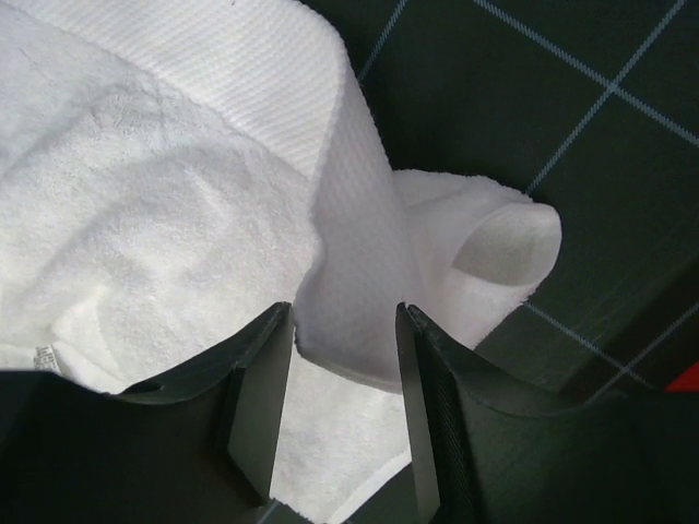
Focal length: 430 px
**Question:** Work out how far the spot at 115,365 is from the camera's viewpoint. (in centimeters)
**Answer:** approx. 25.3 centimeters

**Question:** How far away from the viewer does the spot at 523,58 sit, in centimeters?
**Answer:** approx. 20.1 centimeters

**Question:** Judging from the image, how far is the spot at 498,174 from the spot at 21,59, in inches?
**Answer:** approx. 11.6 inches

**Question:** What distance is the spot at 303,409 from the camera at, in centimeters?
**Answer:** approx. 23.8 centimeters

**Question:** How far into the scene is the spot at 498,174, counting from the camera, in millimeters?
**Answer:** approx. 220 millimeters

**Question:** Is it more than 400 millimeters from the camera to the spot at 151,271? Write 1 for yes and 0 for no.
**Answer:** 0

